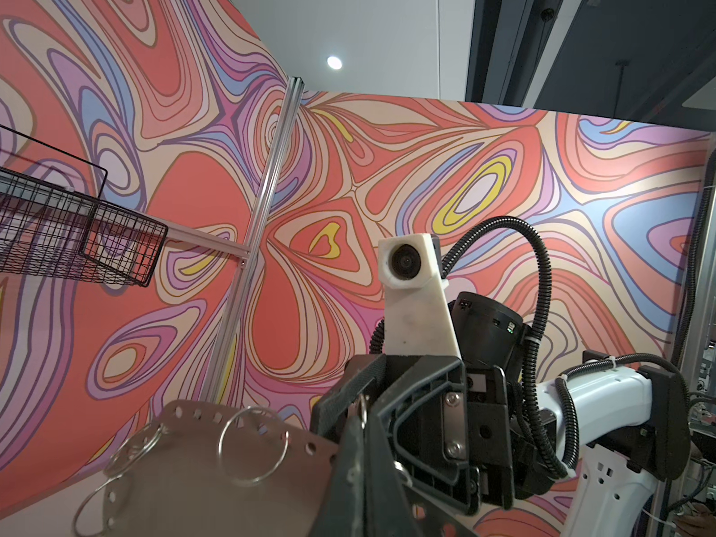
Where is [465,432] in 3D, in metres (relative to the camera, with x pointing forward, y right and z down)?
(0.151, 0.054, 0.077)

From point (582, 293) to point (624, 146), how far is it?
324 mm

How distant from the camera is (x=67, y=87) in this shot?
0.45 metres

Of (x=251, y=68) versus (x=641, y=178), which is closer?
(x=641, y=178)

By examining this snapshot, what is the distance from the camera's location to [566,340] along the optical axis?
0.65 metres

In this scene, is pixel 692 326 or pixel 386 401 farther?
pixel 692 326

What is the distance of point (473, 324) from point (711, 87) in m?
2.93

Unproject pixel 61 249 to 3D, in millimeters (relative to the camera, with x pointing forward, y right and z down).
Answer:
(461, -452, -26)

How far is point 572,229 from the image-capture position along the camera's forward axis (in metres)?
0.67

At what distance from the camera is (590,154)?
2.215ft

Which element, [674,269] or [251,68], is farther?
[251,68]

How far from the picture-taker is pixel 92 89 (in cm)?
47.7

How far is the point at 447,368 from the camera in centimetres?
15.3

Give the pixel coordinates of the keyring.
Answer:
[219,447]

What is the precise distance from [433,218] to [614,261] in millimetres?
396

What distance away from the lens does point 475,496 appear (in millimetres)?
149

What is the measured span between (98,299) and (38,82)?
32.5cm

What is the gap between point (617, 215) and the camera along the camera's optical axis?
651 millimetres
